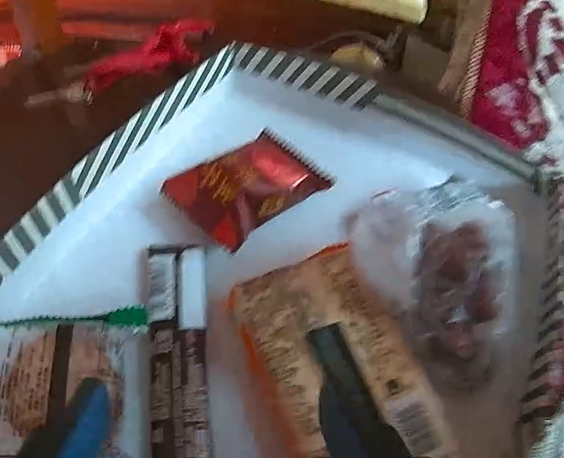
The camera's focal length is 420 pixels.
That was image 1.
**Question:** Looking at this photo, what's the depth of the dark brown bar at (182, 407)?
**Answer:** 14.2cm

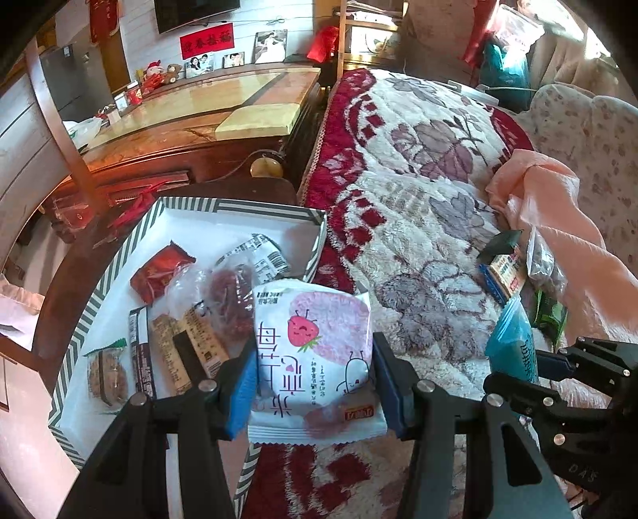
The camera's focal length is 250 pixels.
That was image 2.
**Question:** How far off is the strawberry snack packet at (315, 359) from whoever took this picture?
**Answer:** 9.9cm

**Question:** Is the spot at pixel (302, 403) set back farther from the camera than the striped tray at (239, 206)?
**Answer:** no

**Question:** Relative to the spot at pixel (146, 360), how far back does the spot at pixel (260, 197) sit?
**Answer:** 13.1cm

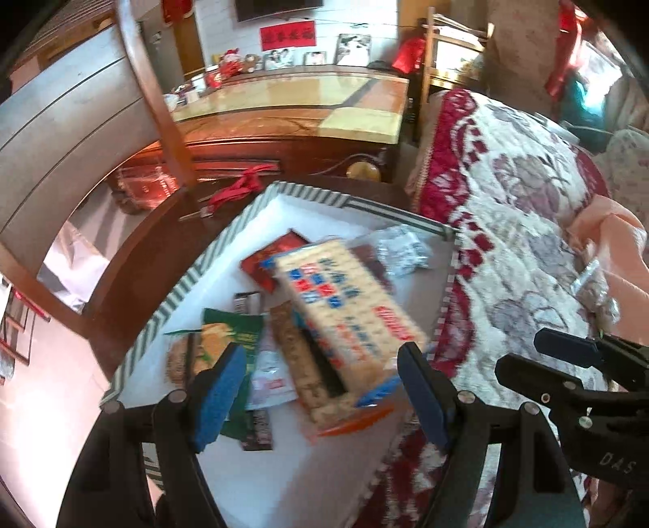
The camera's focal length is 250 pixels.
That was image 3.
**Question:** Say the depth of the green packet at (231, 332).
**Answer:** 17.4cm

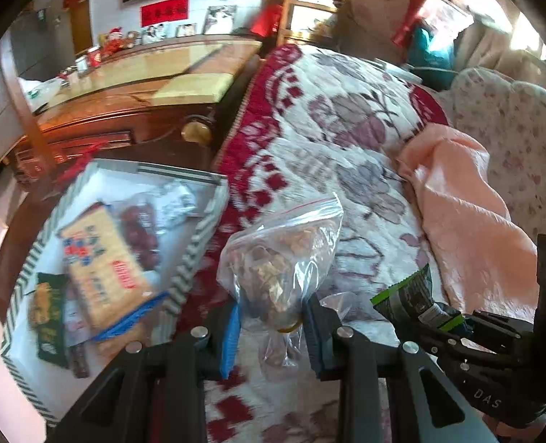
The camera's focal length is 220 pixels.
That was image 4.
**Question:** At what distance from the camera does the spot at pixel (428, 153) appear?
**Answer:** 35.2cm

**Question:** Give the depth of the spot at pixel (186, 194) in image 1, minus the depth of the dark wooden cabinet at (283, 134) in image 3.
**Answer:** -30.2cm

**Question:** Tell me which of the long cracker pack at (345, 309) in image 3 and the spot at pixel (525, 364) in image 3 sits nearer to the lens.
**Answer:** the spot at pixel (525, 364) in image 3

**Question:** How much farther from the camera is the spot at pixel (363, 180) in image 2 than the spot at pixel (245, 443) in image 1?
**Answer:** 19.7cm

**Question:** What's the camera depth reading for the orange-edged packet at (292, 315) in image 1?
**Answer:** 15.6cm

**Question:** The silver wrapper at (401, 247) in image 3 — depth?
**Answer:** 23.0cm

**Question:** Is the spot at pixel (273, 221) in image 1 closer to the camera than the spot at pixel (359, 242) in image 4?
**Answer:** yes

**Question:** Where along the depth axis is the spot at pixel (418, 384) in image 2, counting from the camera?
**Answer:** 7.6cm

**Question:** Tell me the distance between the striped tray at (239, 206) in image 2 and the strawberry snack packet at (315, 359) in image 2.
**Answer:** 20.3cm

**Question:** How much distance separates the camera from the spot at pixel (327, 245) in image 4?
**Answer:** 11.6cm

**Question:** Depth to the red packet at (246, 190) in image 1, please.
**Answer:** 18.2cm

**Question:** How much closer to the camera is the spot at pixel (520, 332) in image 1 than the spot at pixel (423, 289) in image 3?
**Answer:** 4.8cm

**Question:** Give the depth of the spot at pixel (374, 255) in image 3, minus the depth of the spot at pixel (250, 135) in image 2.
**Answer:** -23.4cm

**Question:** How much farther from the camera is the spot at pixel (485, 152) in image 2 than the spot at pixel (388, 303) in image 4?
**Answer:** 20.2cm

